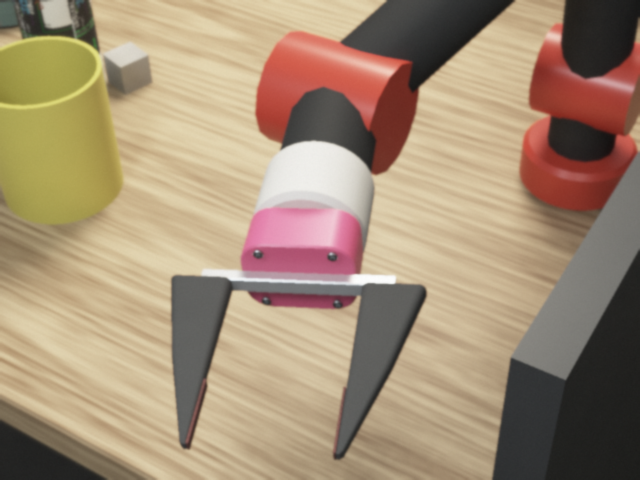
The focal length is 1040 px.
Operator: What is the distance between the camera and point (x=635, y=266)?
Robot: 40.4 cm
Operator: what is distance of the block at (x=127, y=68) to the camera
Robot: 87.8 cm
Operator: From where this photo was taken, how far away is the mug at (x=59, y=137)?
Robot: 72.1 cm
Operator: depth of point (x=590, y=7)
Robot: 66.4 cm
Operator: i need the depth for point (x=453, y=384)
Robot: 65.0 cm
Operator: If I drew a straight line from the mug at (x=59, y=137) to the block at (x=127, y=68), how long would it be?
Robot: 17.5 cm
